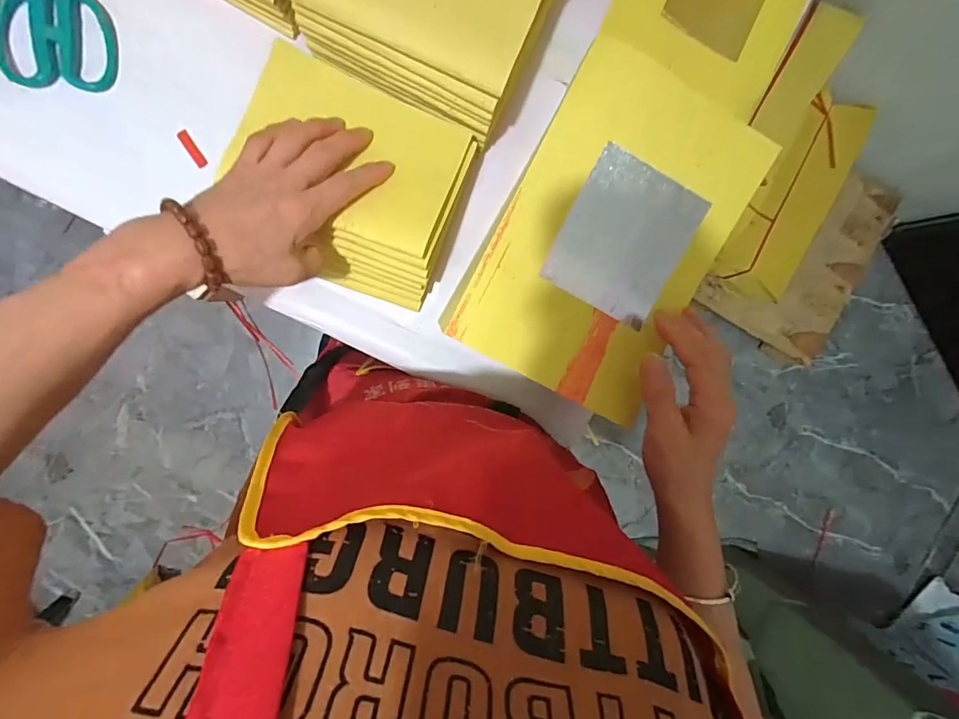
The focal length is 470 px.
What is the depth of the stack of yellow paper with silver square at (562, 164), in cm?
33.7
